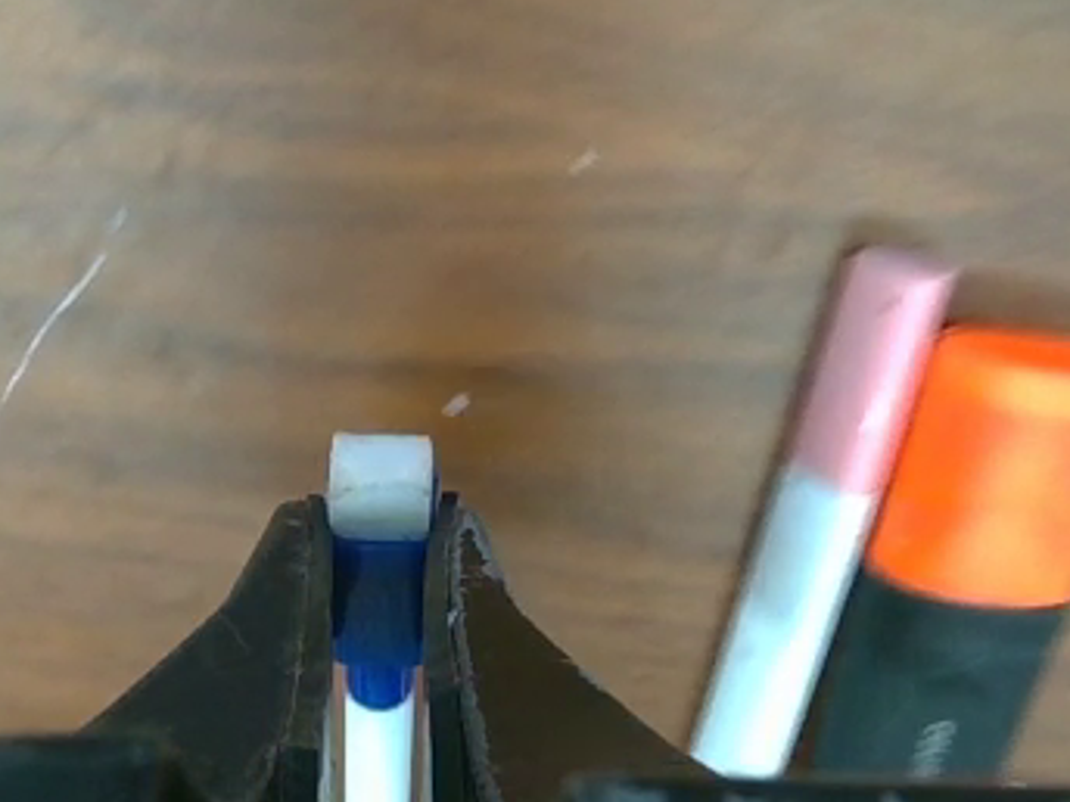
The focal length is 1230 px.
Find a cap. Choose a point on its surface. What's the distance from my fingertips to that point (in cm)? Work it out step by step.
Where the fingertips would meet: at (380, 533), depth ≈ 14.9 cm
Cap: at (1028, 421), depth ≈ 14.9 cm
Ahead = object depth - fingertip depth = 14.9 - 14.9 = 0.0 cm
Right of the fingertips ≈ 8.0 cm
Down from the fingertips ≈ -1.4 cm
Distance = √(ahead² + right² + down²) = √(0.0² + 8.0² + (-1.4)²) = 8.1 cm
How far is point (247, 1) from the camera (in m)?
0.153
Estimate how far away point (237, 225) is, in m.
0.164
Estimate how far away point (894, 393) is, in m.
0.157
